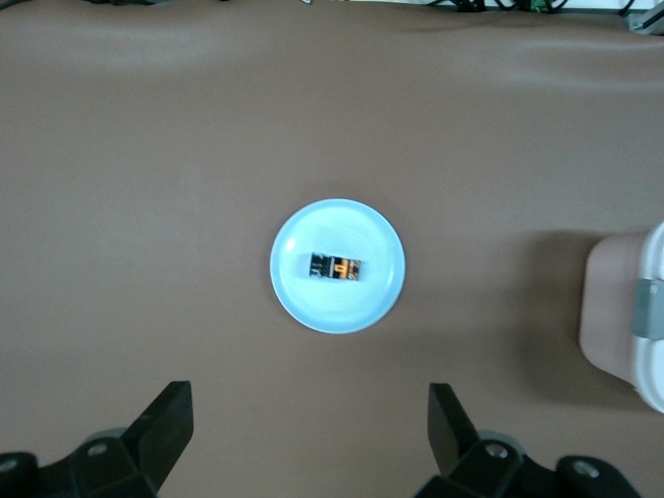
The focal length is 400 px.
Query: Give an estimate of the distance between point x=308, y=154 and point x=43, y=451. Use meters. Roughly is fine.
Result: I'd say 0.55 meters.
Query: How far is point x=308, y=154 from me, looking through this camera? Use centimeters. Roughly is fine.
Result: I'd say 57 centimeters.
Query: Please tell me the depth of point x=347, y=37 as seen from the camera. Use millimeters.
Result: Somewhere near 580 millimeters.
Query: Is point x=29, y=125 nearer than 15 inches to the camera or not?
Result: No
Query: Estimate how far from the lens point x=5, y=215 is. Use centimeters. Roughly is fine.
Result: I'd say 55 centimeters.
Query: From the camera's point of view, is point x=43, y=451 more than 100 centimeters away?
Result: No
